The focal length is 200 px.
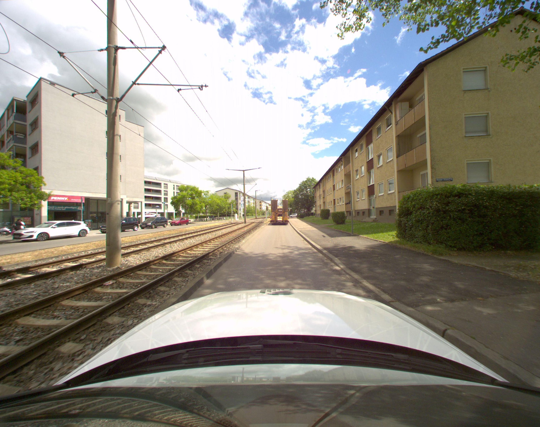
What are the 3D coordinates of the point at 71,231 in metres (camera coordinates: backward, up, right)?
(-17.03, -1.63, -17.08)

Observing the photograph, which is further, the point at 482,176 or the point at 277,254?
the point at 482,176

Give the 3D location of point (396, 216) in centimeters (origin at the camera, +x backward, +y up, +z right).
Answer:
(-826, -18, 501)

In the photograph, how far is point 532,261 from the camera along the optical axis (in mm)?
4155

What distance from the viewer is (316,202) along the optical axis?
61.9m

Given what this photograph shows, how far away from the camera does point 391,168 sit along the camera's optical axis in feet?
56.6

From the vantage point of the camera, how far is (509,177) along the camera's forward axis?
11.9 m

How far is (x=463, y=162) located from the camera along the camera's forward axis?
12.1 metres

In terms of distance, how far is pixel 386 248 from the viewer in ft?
23.7

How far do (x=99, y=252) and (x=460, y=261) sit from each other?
516 inches

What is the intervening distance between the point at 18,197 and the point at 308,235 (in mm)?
19856

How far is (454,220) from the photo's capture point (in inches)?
249

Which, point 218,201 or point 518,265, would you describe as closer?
point 518,265

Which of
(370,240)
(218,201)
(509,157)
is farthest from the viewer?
(218,201)

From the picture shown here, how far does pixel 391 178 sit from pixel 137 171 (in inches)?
1412

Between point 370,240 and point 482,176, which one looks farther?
point 482,176

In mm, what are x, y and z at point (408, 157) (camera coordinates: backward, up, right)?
(-14574, 3869, 9694)

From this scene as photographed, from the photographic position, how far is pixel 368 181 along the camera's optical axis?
22662 millimetres

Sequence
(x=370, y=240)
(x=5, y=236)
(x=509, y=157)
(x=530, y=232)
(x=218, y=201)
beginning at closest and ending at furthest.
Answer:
(x=530, y=232) < (x=370, y=240) < (x=509, y=157) < (x=5, y=236) < (x=218, y=201)

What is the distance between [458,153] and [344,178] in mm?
18924

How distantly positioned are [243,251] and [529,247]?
29.5 feet

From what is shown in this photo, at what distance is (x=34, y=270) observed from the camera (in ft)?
20.9

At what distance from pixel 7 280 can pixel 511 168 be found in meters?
22.6
